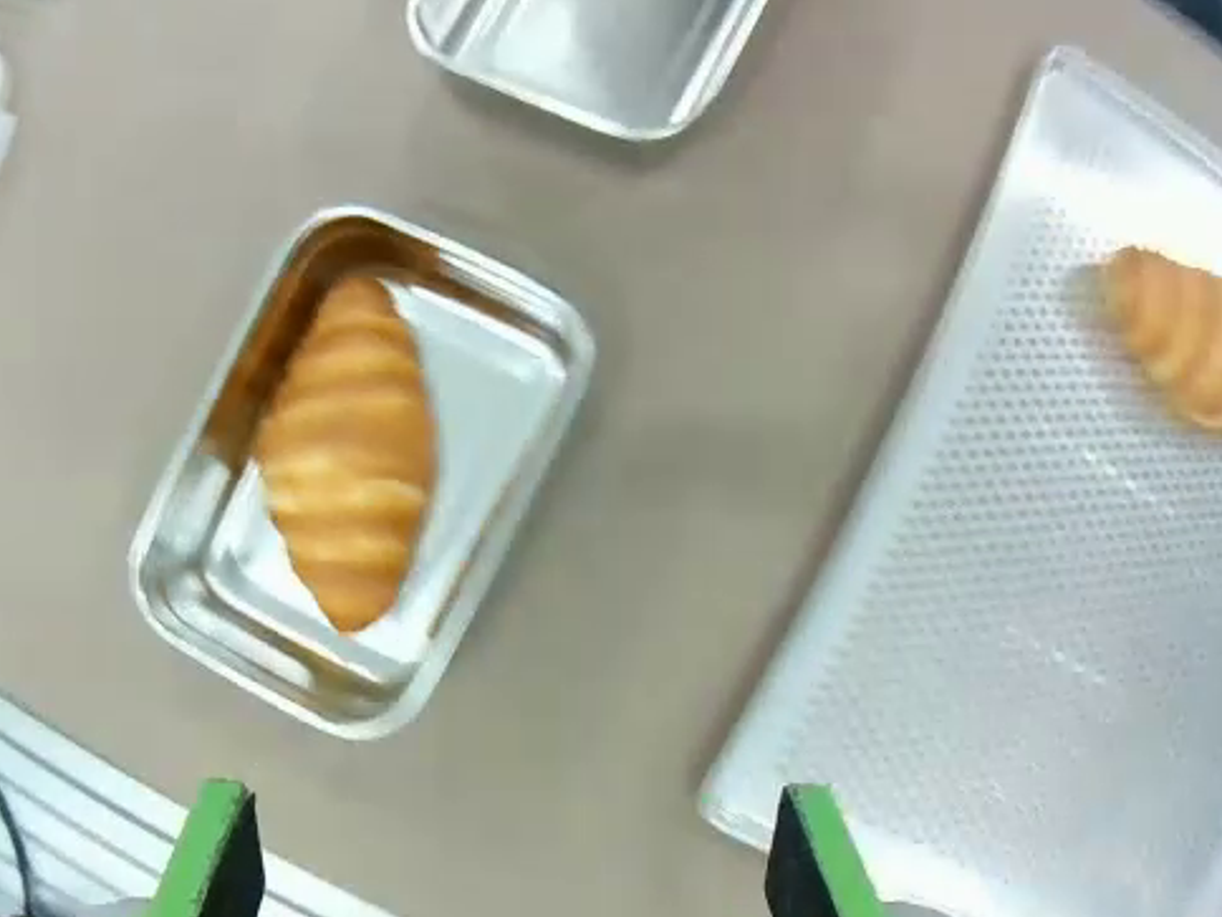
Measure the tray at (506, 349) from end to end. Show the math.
Physical size ≈ 18.8 cm
Edges: (245, 685), (471, 250)
Size in the image = √((471 - 245)² + (685 - 250)²) = 490 px
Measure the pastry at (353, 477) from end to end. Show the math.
Physical size ≈ 12.3 cm
Edges: (313, 316), (387, 610)
Size in the image = √((387 - 313)² + (610 - 316)²) = 303 px
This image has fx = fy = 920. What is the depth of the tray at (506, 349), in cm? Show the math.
Depth = focal length × physical size / size in the image = 920 × 18.8 / 490 = 35.3 cm
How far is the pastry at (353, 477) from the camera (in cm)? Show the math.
Depth = focal length × physical size / size in the image = 920 × 12.3 / 303 = 37.3 cm
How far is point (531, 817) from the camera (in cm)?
39.3
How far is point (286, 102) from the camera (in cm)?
38.3
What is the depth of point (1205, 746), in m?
0.365
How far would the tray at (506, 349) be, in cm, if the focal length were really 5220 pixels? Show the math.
Depth = focal length × physical size / size in the image = 5220 × 18.8 / 490 = 200.3 cm
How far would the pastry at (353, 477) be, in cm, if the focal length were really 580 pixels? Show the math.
Depth = focal length × physical size / size in the image = 580 × 12.3 / 303 = 23.5 cm
